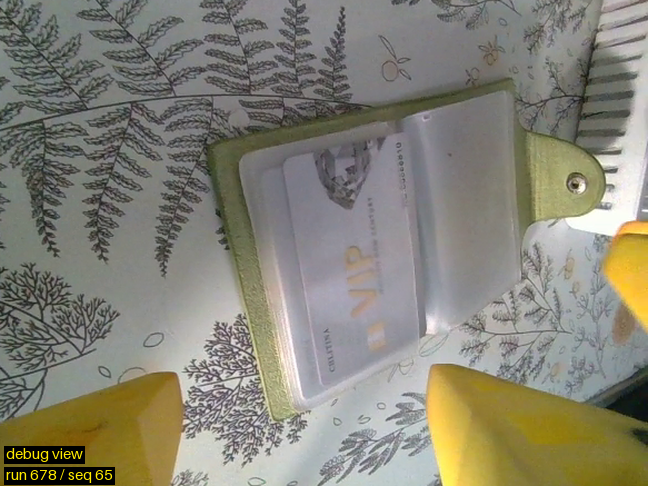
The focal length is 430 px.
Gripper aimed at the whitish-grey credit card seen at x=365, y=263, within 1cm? no
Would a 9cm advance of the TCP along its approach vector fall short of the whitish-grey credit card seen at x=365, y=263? no
